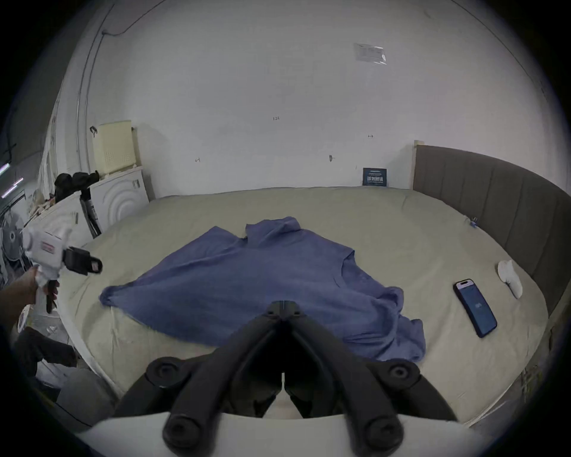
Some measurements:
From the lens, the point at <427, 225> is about 0.457 meters away.
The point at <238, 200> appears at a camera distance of 0.897 meters.
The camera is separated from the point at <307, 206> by 0.716 meters.
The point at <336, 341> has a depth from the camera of 0.063 meters.
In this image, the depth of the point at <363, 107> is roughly 0.831 meters.
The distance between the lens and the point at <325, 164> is 1.049 meters.
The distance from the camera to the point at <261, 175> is 1.140 meters.
